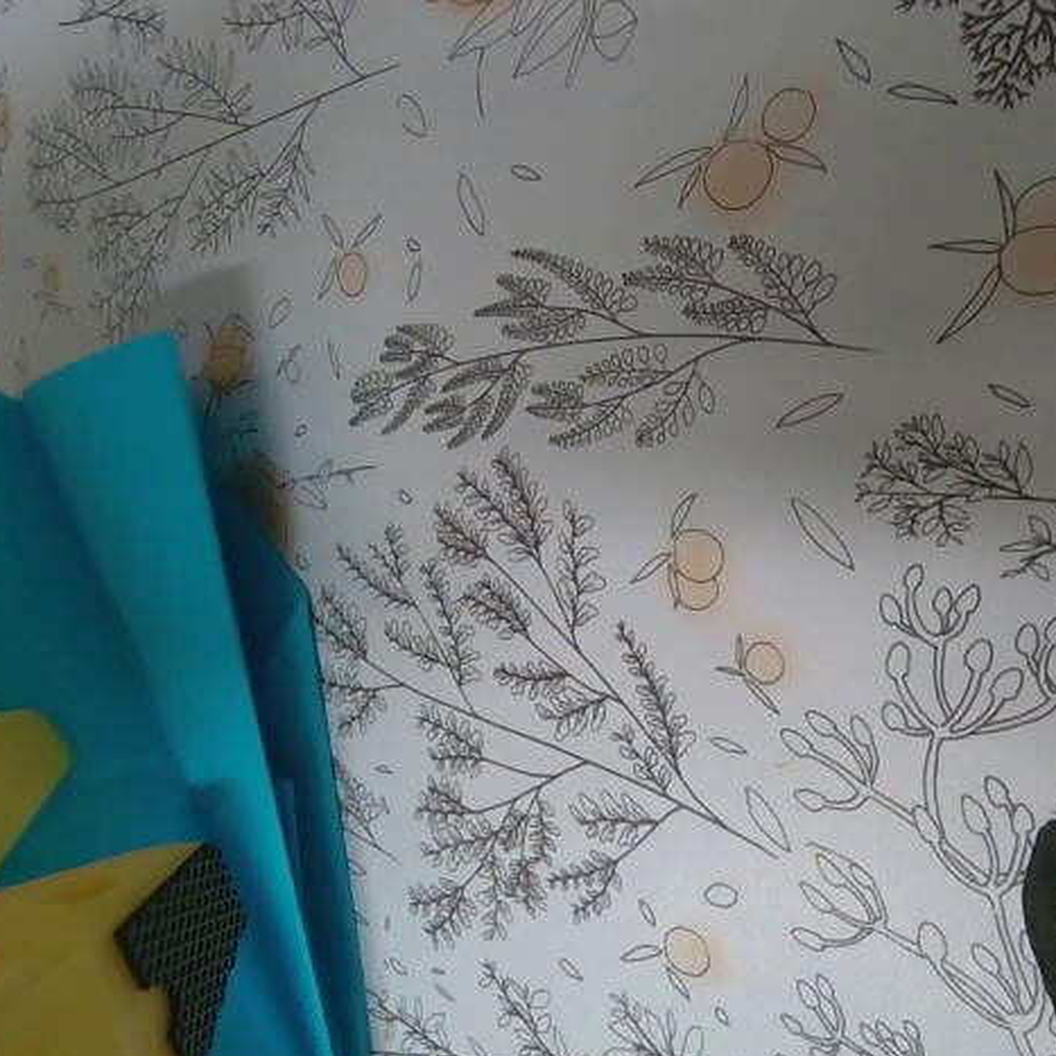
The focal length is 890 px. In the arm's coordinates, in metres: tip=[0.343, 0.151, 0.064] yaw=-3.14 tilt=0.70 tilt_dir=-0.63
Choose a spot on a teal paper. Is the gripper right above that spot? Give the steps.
Teal paper: pixel (84, 609)
Where the gripper would land: (822, 755)
Error right in the picture ~ -0.170 m
Error up in the picture ~ 0.016 m
Picture right, in the arm's axes = (cos(yaw), sin(yaw)) = (cos(-3.14), sin(-3.14)) = (-1.000, -0.002)
Picture up, in the arm's axes = (-sin(yaw), cos(yaw)) = (0.002, -1.000)
Move = error right * picture right + error up * picture up = -0.170 * (-1.000, -0.002) + 0.016 * (0.002, -1.000) = (0.170, -0.016) m
Target = tip + move = (0.343, 0.151) + (0.170, -0.016) = (0.513, 0.135) m
Length of the move = sqrt(0.170**2 + (-0.016)**2) = 0.171 m
Lined up (within 0.02 m)? 0.171 >= 0.02, so no
